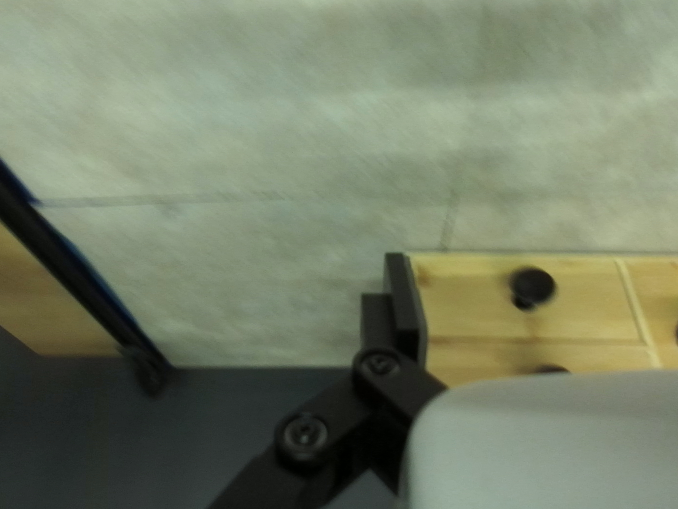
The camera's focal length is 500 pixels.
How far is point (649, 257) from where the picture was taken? 36.7 centimetres
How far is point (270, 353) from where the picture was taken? 57.5 centimetres
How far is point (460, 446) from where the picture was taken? 7.1 centimetres
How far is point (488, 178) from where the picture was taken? 33.0 centimetres
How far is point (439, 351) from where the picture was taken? 31.3 centimetres
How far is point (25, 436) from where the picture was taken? 61.0 centimetres
